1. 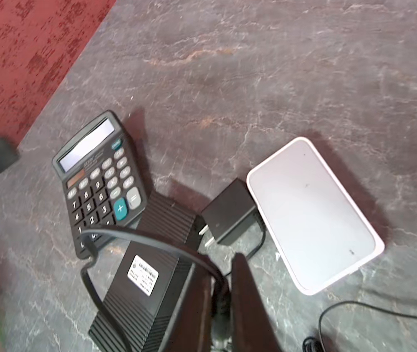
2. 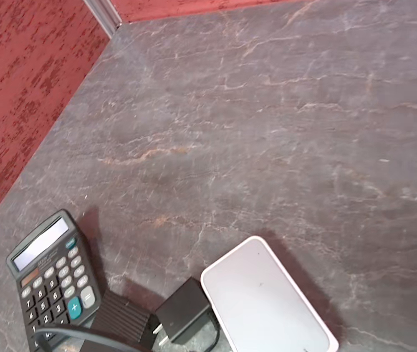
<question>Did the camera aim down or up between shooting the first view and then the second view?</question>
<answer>up</answer>
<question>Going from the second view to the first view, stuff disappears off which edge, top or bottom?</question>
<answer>top</answer>
